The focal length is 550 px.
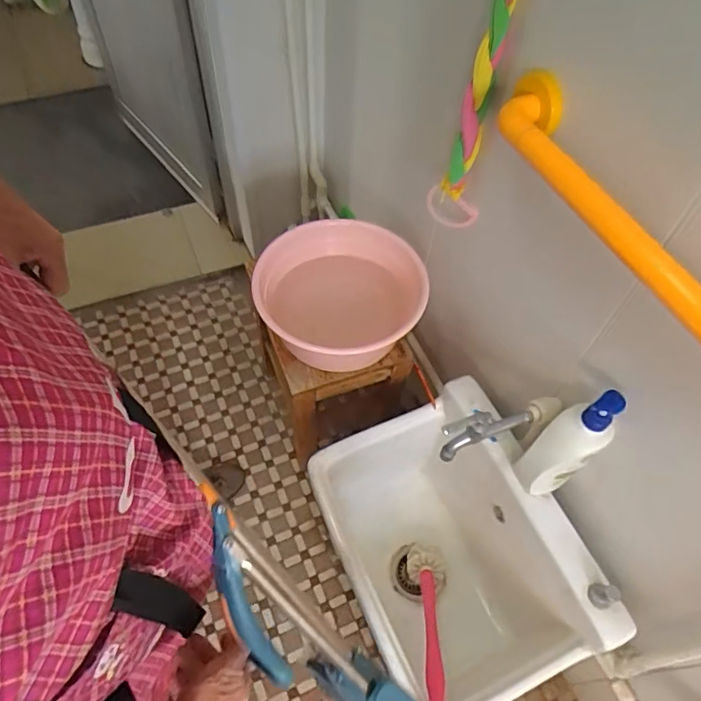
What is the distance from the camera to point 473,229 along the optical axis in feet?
3.353

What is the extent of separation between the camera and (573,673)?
1.181 metres

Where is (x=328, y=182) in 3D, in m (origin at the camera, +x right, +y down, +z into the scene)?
(-0.061, -0.477, 1.563)

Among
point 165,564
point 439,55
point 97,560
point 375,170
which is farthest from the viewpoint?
point 375,170

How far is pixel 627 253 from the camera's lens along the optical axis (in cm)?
57.9

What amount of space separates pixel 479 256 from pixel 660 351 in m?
0.415

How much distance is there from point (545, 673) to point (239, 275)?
1415mm

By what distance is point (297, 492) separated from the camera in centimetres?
144.0

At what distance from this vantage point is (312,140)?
4.892 feet

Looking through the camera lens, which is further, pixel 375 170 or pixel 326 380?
pixel 375 170

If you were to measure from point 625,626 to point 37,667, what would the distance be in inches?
32.45

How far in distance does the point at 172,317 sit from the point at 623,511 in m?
1.366

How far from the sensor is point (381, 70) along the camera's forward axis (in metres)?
1.178

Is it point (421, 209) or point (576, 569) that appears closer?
point (576, 569)

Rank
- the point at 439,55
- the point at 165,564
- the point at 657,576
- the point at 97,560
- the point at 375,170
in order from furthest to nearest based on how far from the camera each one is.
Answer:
the point at 375,170
the point at 439,55
the point at 657,576
the point at 165,564
the point at 97,560

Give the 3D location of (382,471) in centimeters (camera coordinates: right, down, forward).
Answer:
(6.8, 25.4, 115.3)

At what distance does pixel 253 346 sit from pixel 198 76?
749 millimetres

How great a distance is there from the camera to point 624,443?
0.821m

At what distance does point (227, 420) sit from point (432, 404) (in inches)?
27.26

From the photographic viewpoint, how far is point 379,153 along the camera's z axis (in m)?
1.396

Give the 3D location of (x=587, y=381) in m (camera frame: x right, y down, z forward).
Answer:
(0.354, 0.046, 0.825)

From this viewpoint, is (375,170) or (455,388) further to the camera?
(375,170)

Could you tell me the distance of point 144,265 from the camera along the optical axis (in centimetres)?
197.8
